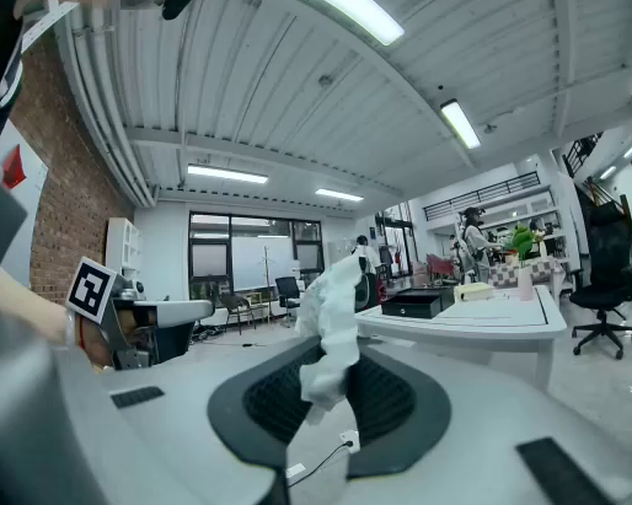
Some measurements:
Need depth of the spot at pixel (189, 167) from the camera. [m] 2.19
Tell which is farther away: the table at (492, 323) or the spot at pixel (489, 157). spot at pixel (489, 157)
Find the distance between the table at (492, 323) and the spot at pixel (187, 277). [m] 4.66
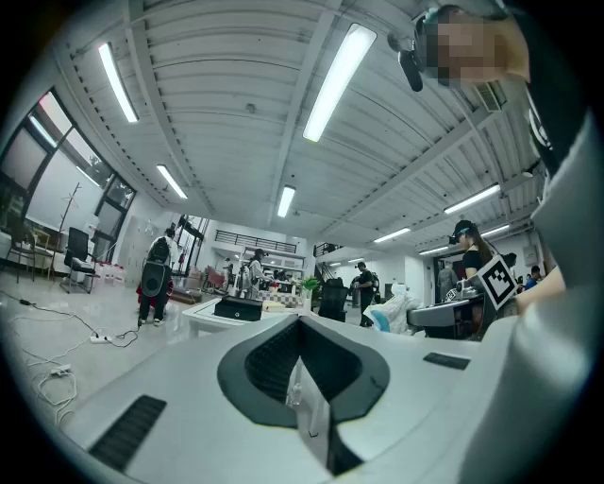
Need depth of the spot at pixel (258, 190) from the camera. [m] 3.11
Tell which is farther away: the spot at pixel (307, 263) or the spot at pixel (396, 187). spot at pixel (307, 263)
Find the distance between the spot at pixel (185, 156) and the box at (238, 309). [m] 3.12
